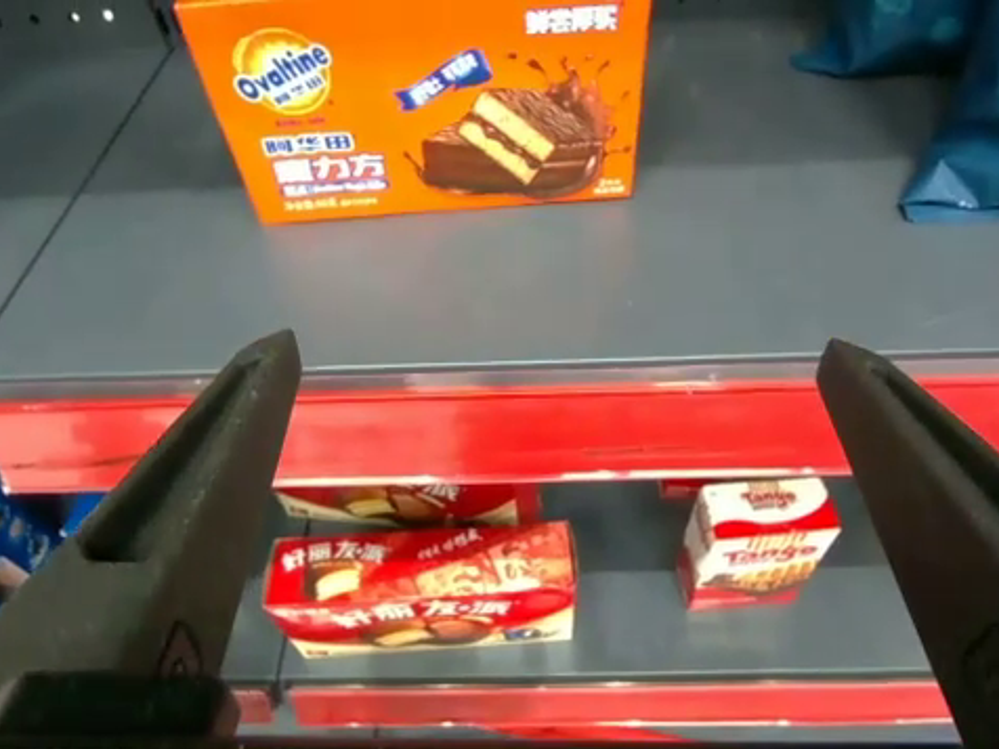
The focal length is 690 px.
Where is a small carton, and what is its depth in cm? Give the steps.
Position in the image: (437, 504)
Endpoints: (282, 505), (538, 505)
Apparent size = 538 - 282 = 256 px
Physical size ~ 24.8 cm
Depth = focal length * physical size / apparent size = 690 * 24.8 / 256 = 66.8 cm
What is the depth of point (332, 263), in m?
0.305
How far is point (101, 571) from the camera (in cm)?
7.3
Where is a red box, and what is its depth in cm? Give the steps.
Position in the image: (469, 586)
Endpoints: (265, 600), (575, 581)
Apparent size = sqrt((575 - 265)**2 + (600 - 581)**2) = 311 px
Physical size ~ 23.9 cm
Depth = focal length * physical size / apparent size = 690 * 23.9 / 311 = 53.0 cm
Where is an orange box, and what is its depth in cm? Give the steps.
Position in the image: (418, 105)
Endpoints: (215, 111), (639, 111)
Apparent size = 639 - 215 = 424 px
Physical size ~ 17.5 cm
Depth = focal length * physical size / apparent size = 690 * 17.5 / 424 = 28.5 cm
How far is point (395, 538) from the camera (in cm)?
54.9
